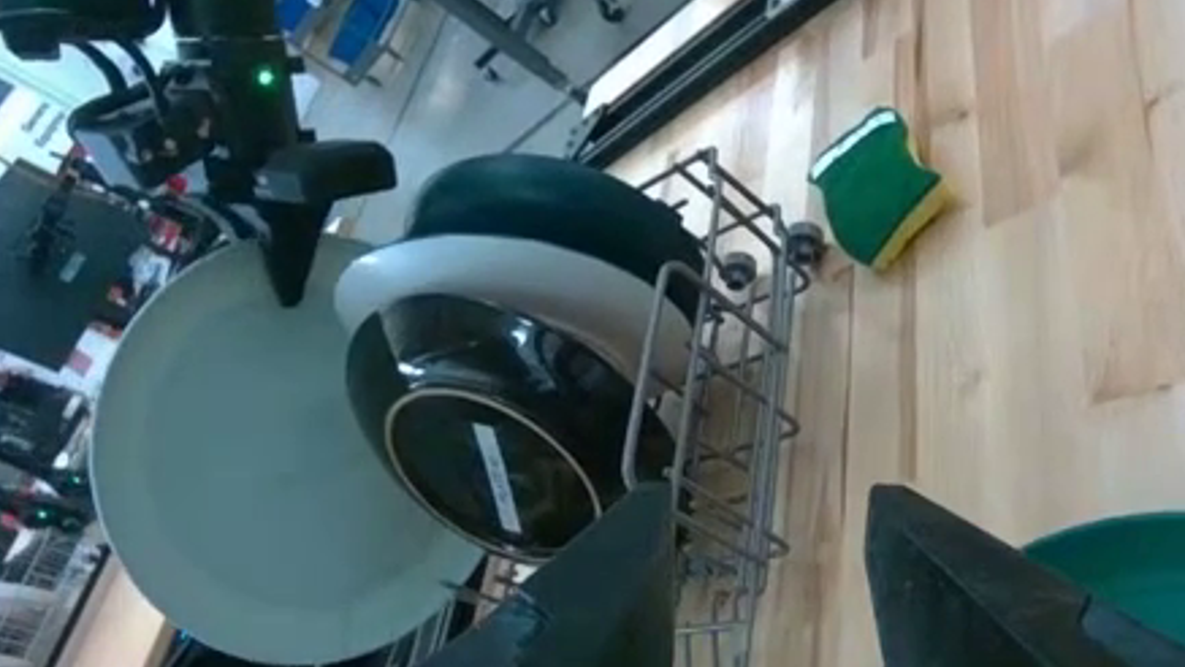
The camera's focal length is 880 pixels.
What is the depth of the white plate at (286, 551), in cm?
53.0
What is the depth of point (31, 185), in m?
2.713
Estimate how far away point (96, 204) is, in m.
2.830
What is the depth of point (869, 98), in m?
0.600
